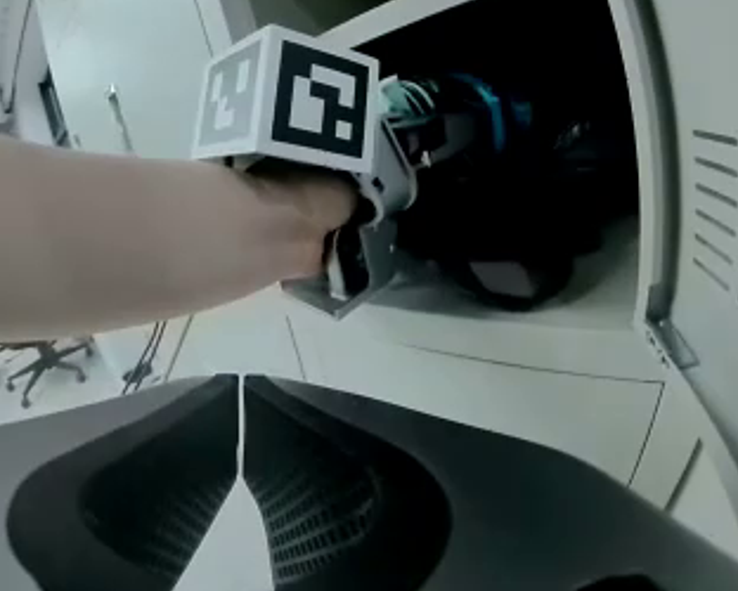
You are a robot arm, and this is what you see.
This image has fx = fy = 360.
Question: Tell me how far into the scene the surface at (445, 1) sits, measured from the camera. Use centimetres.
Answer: The camera sees the surface at (445, 1) at a depth of 19 cm.

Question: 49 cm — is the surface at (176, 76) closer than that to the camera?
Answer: Yes.

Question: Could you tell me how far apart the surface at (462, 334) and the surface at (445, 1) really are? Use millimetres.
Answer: Straight-line distance, the surface at (462, 334) to the surface at (445, 1): 218 mm.

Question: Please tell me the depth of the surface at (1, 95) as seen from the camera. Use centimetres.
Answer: The camera is separated from the surface at (1, 95) by 226 cm.

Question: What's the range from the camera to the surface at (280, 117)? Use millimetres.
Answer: The depth of the surface at (280, 117) is 146 mm.

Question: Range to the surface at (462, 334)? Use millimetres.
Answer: The surface at (462, 334) is at a depth of 256 mm.

